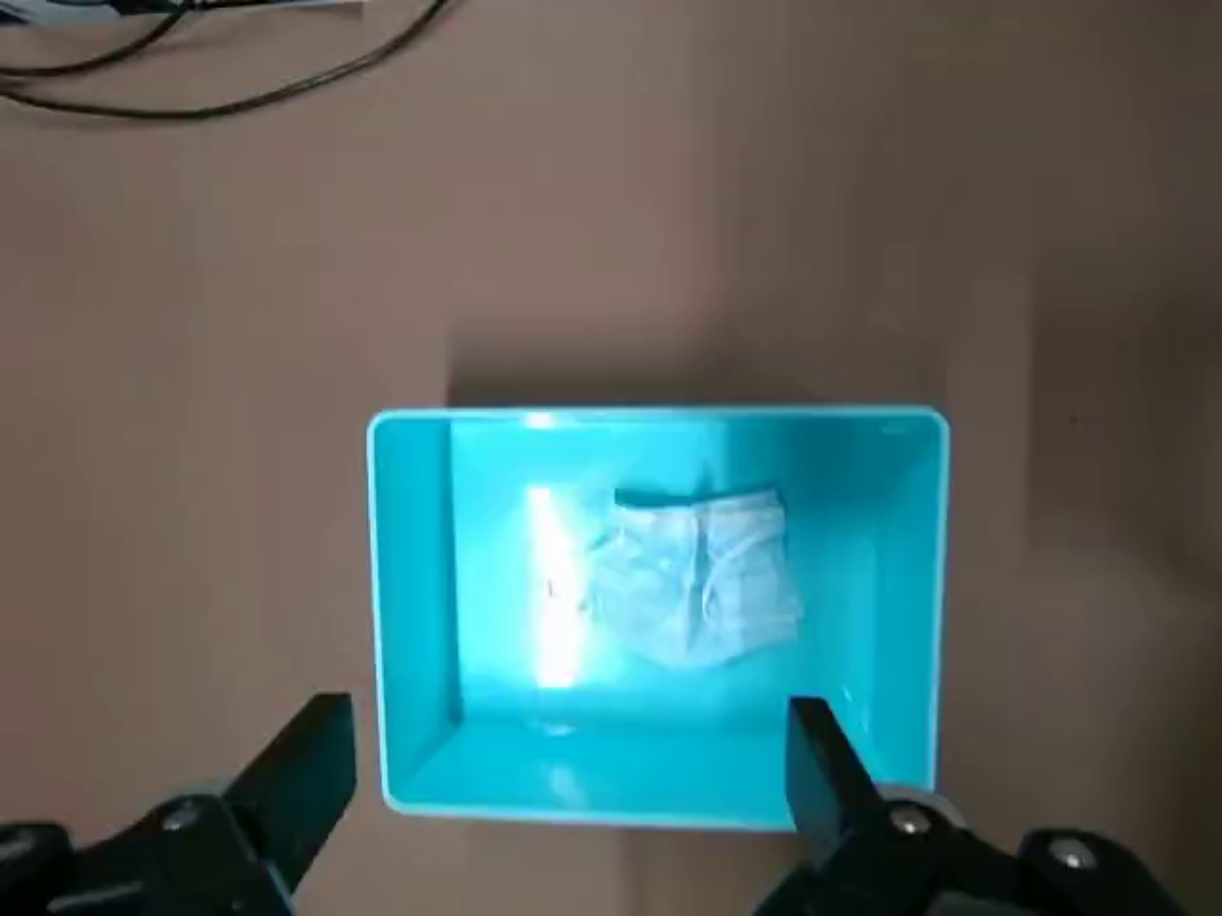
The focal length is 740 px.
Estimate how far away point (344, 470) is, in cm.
52.9
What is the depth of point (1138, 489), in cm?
48.1
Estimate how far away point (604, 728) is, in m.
0.530
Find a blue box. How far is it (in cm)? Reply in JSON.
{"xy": [520, 716], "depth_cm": 53.6}
